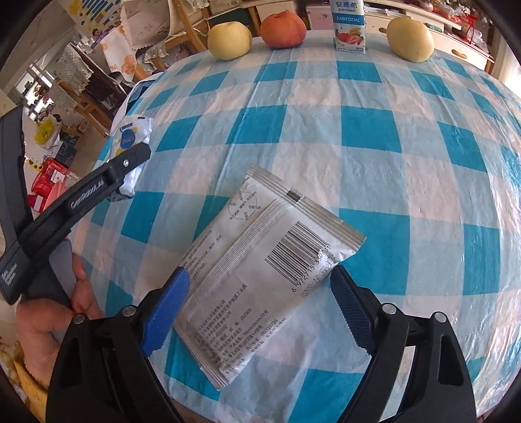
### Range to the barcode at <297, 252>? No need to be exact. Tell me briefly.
The depth of the barcode at <297, 252> is 0.12 metres.

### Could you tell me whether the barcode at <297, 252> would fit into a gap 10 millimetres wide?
no

